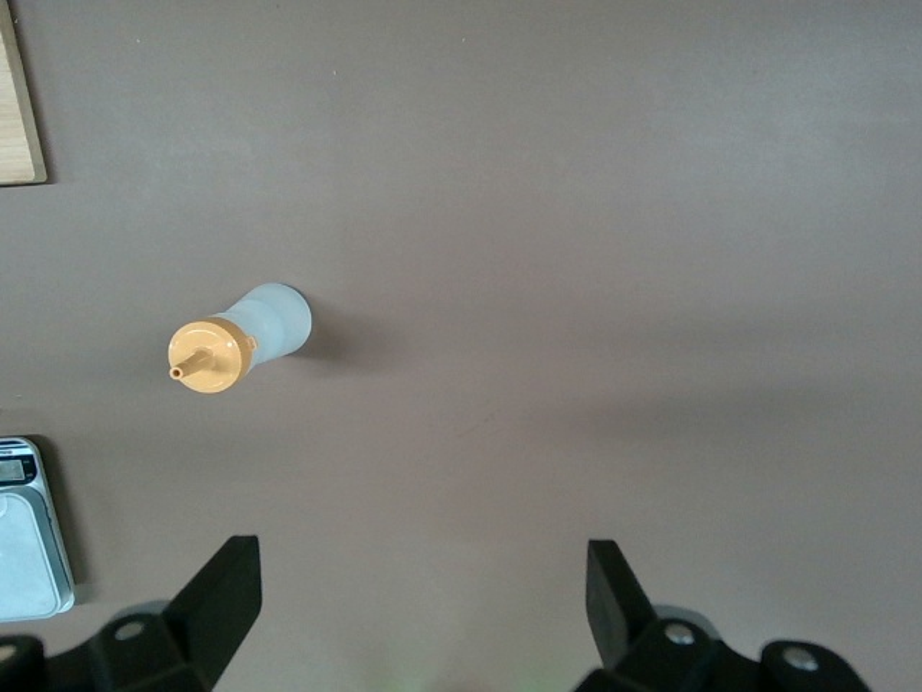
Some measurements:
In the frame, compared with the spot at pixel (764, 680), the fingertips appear higher.
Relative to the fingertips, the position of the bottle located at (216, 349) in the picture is higher.
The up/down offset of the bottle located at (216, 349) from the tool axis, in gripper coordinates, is 33 mm up.
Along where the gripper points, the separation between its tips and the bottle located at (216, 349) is 228 mm.
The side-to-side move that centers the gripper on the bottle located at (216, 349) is 159 mm left.
